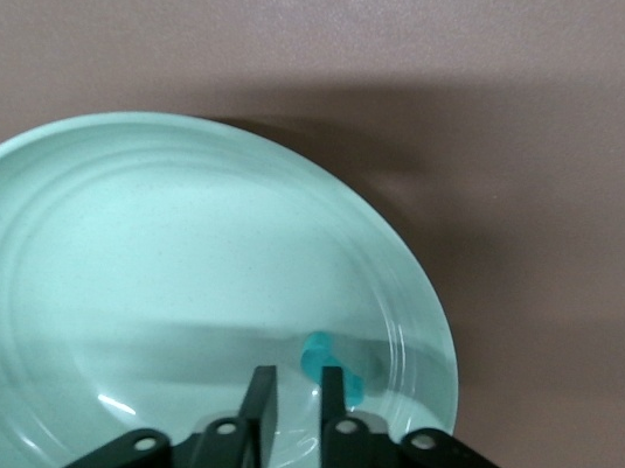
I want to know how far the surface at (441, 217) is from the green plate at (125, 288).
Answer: The distance is about 0.12 m.
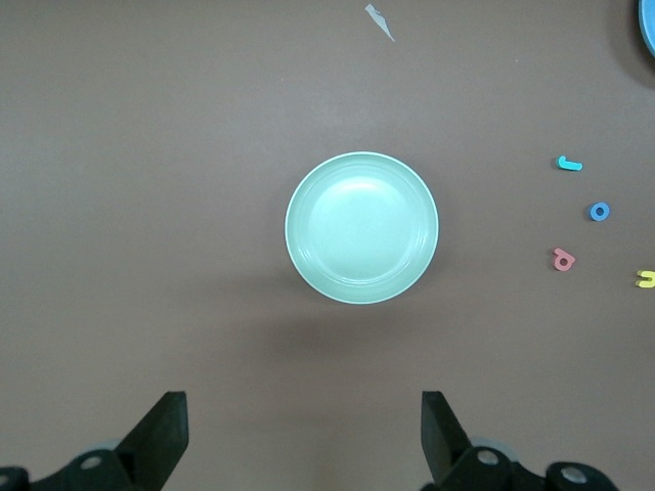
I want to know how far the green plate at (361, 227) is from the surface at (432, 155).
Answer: The distance is about 0.13 m.
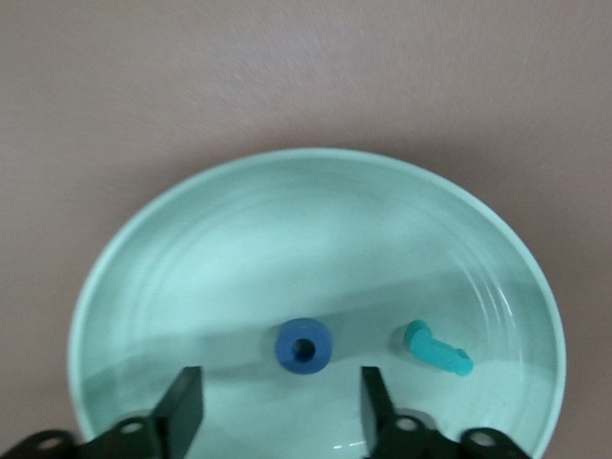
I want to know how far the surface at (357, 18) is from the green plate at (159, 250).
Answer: The distance is about 0.12 m.
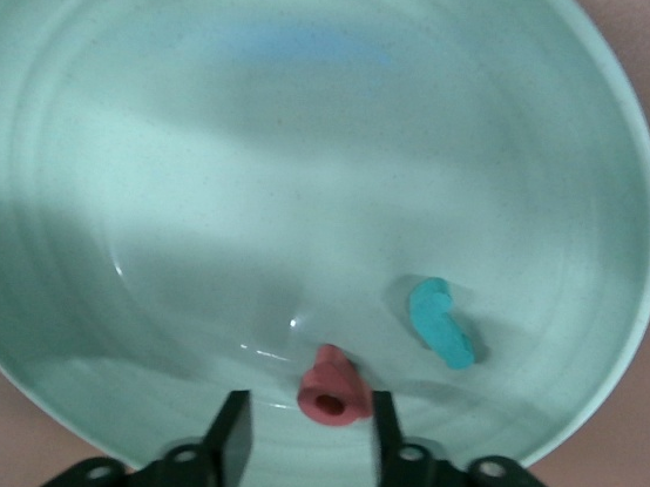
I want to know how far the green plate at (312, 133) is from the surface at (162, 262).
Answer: The distance is about 0.07 m.
